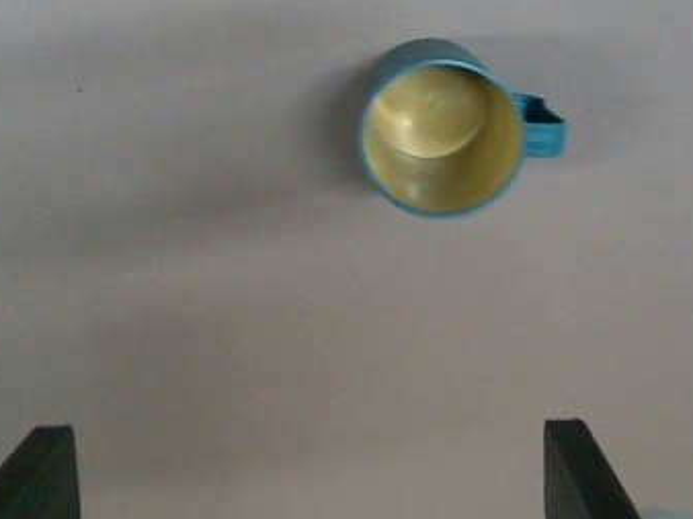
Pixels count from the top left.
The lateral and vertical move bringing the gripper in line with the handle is 0.103 meters right and 0.041 meters up.
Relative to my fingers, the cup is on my right.
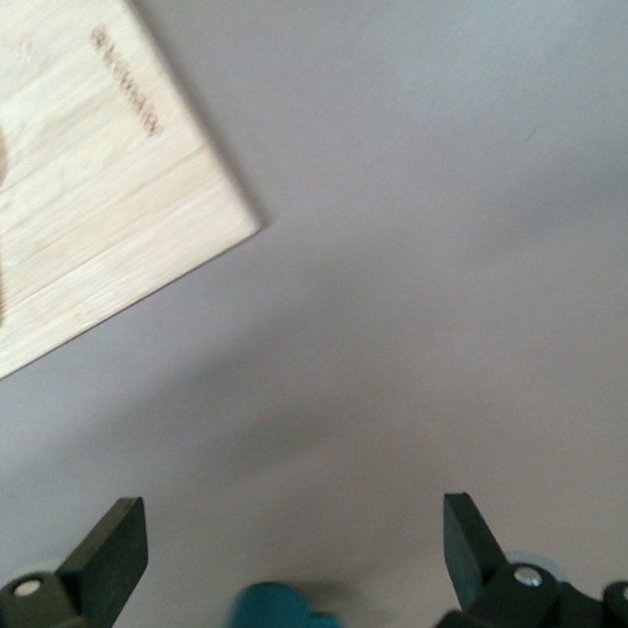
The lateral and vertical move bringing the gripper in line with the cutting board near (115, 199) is 0.131 meters left and 0.117 meters up.
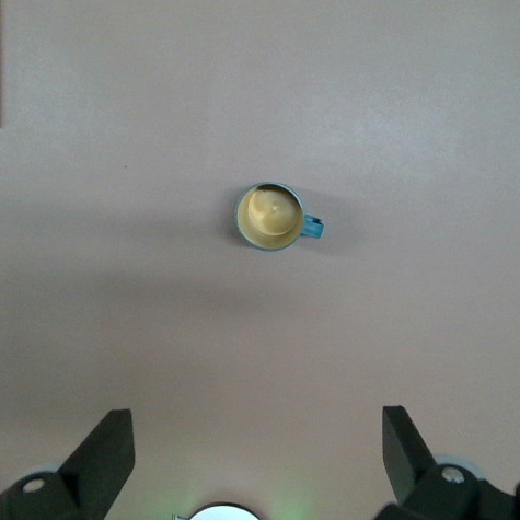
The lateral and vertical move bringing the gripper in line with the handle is 0.047 meters right and 0.056 meters up.
